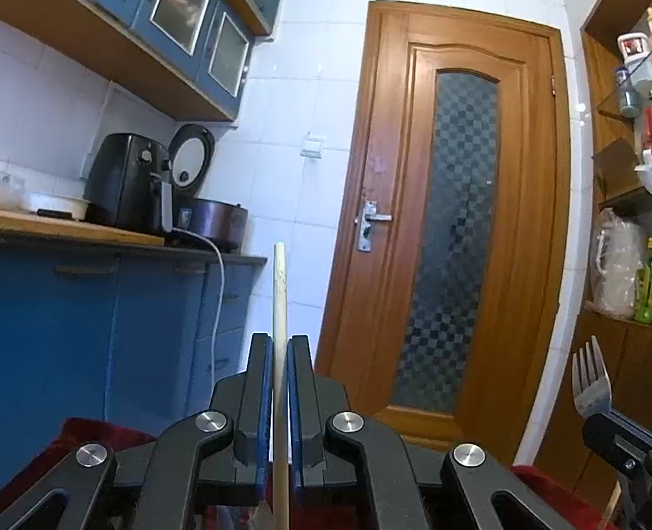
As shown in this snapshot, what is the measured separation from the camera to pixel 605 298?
3.219 feet

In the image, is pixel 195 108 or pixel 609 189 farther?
pixel 195 108

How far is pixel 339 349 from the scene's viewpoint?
54.06 inches

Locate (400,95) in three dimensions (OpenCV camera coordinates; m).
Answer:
(0.293, -0.634, 1.349)

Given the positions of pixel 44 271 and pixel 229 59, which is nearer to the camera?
pixel 44 271

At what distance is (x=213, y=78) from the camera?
4.032 ft

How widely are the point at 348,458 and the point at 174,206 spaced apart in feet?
4.200

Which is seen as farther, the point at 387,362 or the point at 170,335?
the point at 387,362

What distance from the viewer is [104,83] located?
3.472 ft

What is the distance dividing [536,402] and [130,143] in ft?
5.294

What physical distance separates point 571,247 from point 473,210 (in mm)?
419

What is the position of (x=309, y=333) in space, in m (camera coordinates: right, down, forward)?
(-0.059, 0.256, 1.423)

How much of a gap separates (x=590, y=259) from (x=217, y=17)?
1541mm

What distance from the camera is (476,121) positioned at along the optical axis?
4.291ft

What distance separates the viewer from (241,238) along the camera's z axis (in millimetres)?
1384

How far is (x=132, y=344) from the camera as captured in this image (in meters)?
0.779

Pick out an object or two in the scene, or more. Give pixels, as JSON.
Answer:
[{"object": "wooden chopstick", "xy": [279, 291]}]

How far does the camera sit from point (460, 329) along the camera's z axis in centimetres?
131.7
